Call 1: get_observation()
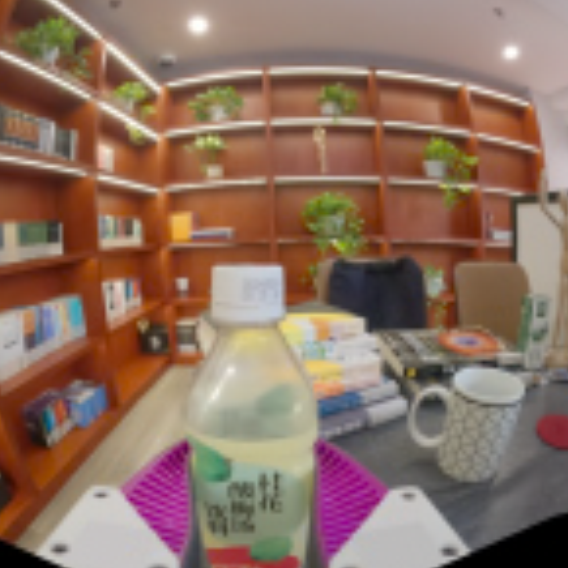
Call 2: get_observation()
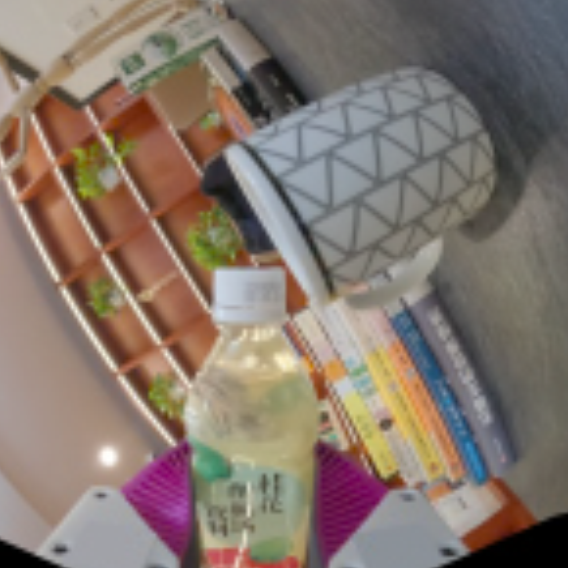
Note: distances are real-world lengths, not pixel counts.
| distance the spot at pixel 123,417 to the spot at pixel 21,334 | 1.03 meters |
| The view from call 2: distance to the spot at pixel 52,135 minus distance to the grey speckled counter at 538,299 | 1.99 meters |
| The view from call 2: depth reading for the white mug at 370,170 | 0.12 meters |
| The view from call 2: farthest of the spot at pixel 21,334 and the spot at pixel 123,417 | The spot at pixel 123,417 |
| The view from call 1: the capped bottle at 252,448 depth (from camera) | 0.10 meters |
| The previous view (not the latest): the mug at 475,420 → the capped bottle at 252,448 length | 0.24 meters |
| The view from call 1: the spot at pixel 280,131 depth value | 2.42 meters |
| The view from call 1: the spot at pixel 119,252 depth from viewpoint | 2.17 meters |
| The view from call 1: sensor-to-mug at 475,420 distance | 0.25 meters |
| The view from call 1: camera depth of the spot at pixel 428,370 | 0.45 meters |
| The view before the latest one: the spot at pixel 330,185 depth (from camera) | 2.47 meters |
